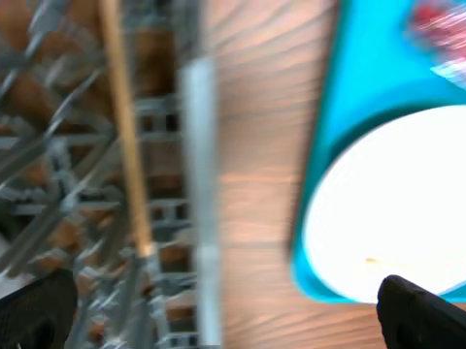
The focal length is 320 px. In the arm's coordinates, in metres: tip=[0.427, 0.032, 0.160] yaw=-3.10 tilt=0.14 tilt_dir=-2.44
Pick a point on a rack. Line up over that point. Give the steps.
Rack: pixel (196, 145)
Where the gripper would land: (213, 203)
Gap right in the picture ≈ -0.007 m
Gap up in the picture ≈ 0.028 m
Picture right, in the arm's axes = (cos(yaw), sin(yaw)) = (cos(-3.10), sin(-3.10)) = (-0.999, -0.042)
Picture up, in the arm's axes = (-sin(yaw), cos(yaw)) = (0.042, -0.999)
Move = gap right × picture right + gap up × picture up = -0.007 × (-0.999, -0.042) + 0.028 × (0.042, -0.999) = (0.008, -0.028) m
New position = tip + move = (0.427, 0.032) + (0.008, -0.028) = (0.435, 0.004) m
Length of the move = √(0.008² + (-0.028)²) = 0.029 m
Lined up already (within 0.02 m)? 0.029 ≥ 0.02, so no
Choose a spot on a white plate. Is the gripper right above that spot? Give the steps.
White plate: pixel (422, 203)
Where the gripper would land: (213, 203)
Gap right in the picture ≈ 0.189 m
Gap up in the picture ≈ -0.055 m
Picture right, in the arm's axes = (cos(yaw), sin(yaw)) = (cos(-3.10), sin(-3.10)) = (-0.999, -0.042)
Picture up, in the arm's axes = (-sin(yaw), cos(yaw)) = (0.042, -0.999)
Move = gap right × picture right + gap up × picture up = 0.189 × (-0.999, -0.042) + (-0.055) × (0.042, -0.999) = (-0.191, 0.047) m
New position = tip + move = (0.427, 0.032) + (-0.191, 0.047) = (0.236, 0.079) m
Length of the move = √((-0.191)² + 0.047²) = 0.197 m
Lined up (within 0.02 m)? 0.197 ≥ 0.02, so no
